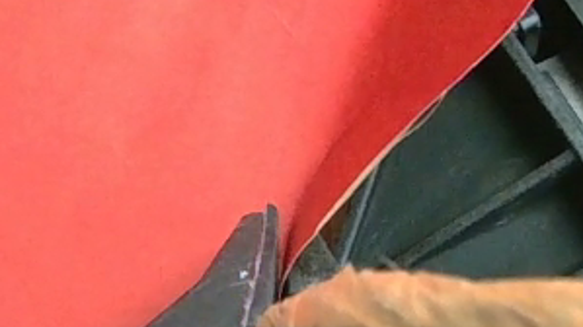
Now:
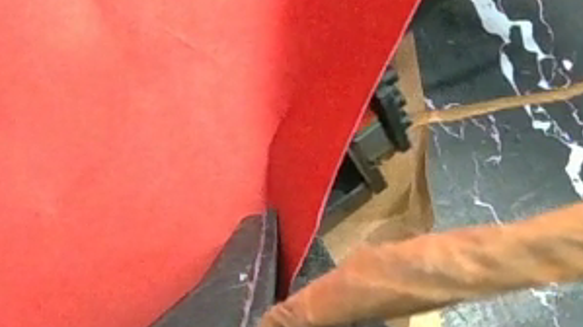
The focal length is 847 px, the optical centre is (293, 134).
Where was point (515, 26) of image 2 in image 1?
hidden
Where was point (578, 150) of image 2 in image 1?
out of view
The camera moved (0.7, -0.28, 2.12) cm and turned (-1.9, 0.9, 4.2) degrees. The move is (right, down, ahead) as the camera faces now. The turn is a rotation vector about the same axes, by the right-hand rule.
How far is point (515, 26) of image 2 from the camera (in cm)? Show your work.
Match in image 1: hidden, so can't triangulate
Depth ≈ 34.8 cm
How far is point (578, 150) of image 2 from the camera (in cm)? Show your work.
Match in image 1: out of view, so can't triangulate
Depth ≈ 34.8 cm
